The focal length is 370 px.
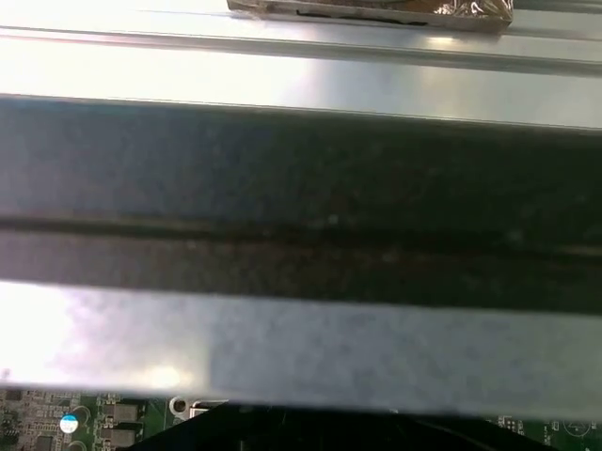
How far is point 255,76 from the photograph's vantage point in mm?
209

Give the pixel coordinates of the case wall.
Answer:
(301, 188)

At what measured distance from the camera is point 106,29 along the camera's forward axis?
0.688ft

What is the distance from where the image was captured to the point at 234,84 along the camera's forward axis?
0.683 ft

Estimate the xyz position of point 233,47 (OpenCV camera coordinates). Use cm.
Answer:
(-3.7, -10.3, 21.0)

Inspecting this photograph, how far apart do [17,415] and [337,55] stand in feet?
0.780

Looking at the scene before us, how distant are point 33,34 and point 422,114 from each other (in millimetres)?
224

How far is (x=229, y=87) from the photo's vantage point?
0.683 feet

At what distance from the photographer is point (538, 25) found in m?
0.212

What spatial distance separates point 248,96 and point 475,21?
132mm

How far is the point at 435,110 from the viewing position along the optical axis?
20.7cm

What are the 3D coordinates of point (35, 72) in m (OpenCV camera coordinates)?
(-0.148, -0.088, 0.207)

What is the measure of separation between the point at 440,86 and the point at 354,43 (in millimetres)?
55

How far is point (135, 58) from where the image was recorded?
0.685 feet

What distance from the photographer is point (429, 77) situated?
0.209 m
